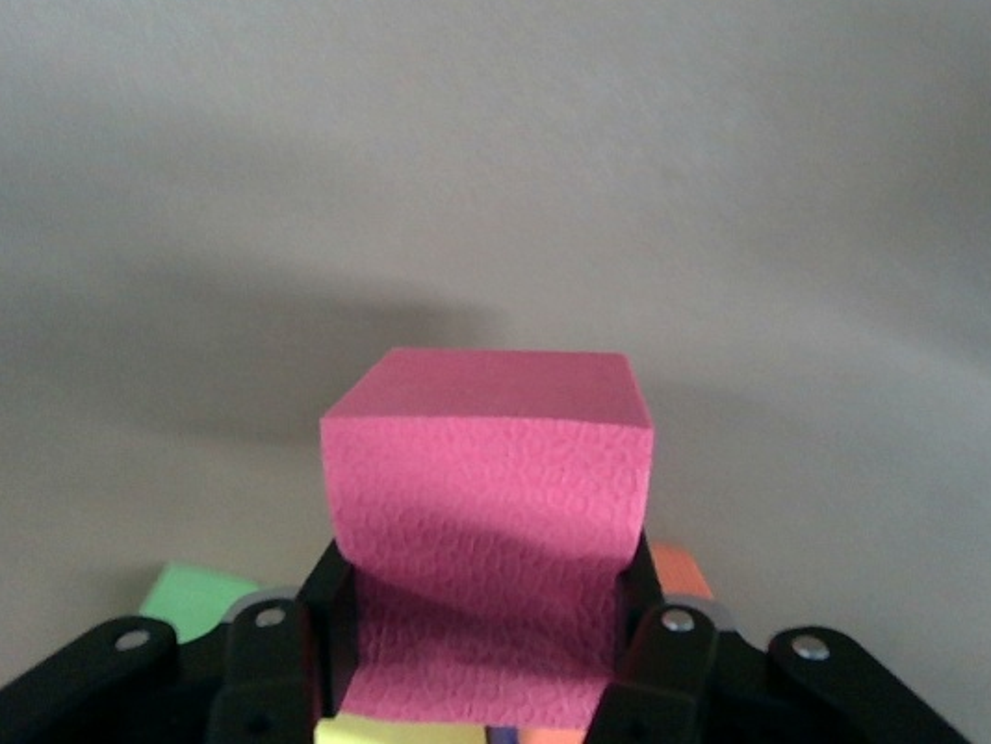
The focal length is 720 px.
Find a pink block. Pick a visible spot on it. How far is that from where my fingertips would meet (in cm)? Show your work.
Where the fingertips would meet: at (493, 578), depth ≈ 16.4 cm
Pink block: at (489, 470), depth ≈ 12.9 cm
Forward = object depth - fingertip depth = 12.9 - 16.4 = -3.5 cm
Right of the fingertips ≈ 0.2 cm
Down from the fingertips ≈ -3.3 cm
Straight-line distance = sqrt(forward^2 + right^2 + down^2) = sqrt((-3.5)^2 + 0.2^2 + (-3.3)^2) = 4.8 cm
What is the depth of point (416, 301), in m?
0.262
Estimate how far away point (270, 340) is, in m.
0.259
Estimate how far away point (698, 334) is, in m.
0.277
